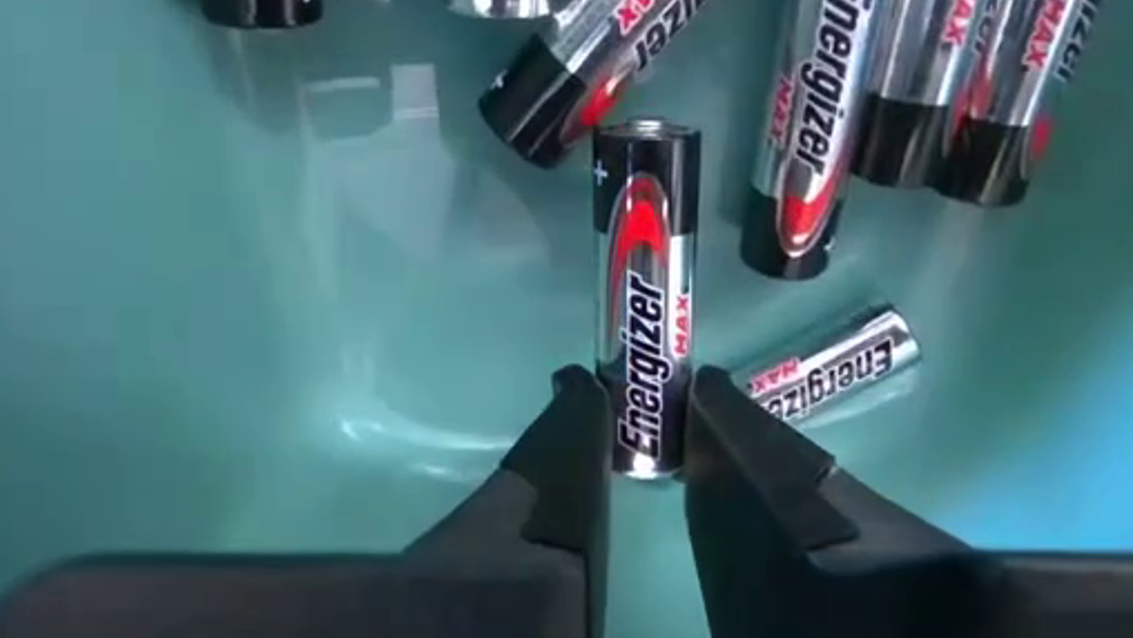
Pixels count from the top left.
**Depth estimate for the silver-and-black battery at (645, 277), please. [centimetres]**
That's 9.6 cm.

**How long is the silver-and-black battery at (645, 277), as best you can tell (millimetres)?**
About 49 mm.

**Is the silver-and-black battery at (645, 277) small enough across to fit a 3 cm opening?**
yes

